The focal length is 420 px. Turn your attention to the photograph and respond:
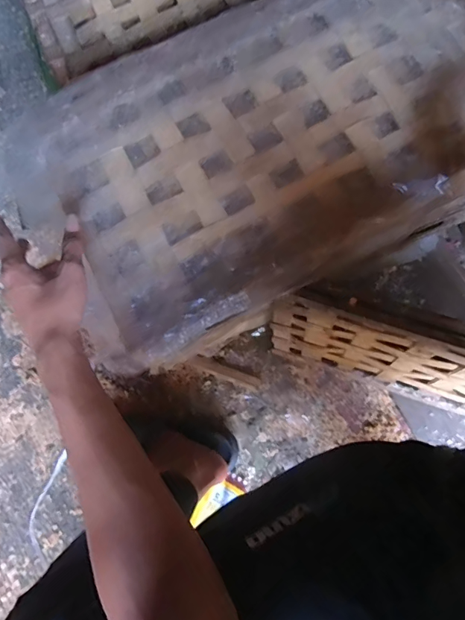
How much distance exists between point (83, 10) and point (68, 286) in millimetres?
591

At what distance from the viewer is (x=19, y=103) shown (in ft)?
3.179

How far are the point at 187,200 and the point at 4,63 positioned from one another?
80.4 cm

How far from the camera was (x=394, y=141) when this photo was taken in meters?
0.508

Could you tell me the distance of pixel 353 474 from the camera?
0.411 meters

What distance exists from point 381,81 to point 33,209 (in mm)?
748

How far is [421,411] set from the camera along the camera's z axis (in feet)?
2.554

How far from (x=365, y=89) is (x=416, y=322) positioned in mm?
302

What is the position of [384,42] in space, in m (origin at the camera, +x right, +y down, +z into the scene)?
(0.199, -0.349, 0.540)

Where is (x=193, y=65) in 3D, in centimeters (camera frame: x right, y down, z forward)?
(-4.9, -30.9, 53.2)

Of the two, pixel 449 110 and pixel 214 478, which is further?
pixel 214 478

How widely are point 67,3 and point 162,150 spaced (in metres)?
0.434

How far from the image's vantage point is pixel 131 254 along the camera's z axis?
1.636 ft

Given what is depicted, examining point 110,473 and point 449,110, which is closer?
point 110,473

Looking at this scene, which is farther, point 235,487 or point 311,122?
point 235,487

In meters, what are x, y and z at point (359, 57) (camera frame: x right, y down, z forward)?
(0.165, -0.328, 0.539)

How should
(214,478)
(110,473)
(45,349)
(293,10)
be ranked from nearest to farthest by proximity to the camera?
(110,473)
(45,349)
(293,10)
(214,478)

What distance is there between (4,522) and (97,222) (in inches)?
24.45

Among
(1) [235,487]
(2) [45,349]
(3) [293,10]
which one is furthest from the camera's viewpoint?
(1) [235,487]

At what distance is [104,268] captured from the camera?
0.497m

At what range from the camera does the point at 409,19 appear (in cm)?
53.6

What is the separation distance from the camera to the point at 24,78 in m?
0.974

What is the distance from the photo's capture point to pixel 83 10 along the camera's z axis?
72.3 cm
